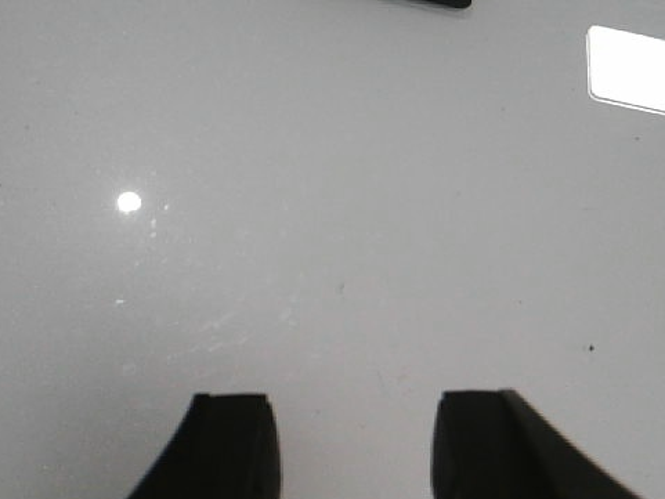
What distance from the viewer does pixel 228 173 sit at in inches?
16.69

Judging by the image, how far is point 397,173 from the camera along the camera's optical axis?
0.44 metres

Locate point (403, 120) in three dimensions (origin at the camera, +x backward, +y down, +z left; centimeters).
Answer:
(-46.3, -8.7, -4.8)

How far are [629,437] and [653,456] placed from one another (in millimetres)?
15

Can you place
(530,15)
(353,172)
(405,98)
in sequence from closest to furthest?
(353,172) < (405,98) < (530,15)

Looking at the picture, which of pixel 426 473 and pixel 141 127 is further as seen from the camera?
pixel 141 127

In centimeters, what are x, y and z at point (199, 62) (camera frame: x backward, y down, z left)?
(-46.3, -12.6, 8.9)

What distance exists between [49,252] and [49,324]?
4.4 cm

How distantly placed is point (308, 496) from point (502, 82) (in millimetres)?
319

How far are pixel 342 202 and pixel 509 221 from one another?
0.355 ft

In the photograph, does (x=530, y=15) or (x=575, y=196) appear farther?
(x=530, y=15)

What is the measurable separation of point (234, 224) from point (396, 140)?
0.413 feet

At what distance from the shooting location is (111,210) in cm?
40.0

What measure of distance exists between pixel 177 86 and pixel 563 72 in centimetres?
27.9

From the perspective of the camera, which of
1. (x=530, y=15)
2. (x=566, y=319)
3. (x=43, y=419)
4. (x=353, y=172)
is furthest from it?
(x=530, y=15)

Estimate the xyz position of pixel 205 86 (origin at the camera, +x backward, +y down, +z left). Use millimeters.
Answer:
(-454, -108, 84)

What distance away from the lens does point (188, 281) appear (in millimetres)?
385

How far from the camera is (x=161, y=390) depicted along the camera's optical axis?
35.3 centimetres

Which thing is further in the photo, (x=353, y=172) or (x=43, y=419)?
(x=353, y=172)

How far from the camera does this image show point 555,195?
45.0 cm

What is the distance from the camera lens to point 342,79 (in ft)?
1.55

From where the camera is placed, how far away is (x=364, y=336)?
0.38m

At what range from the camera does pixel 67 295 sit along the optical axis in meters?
0.37
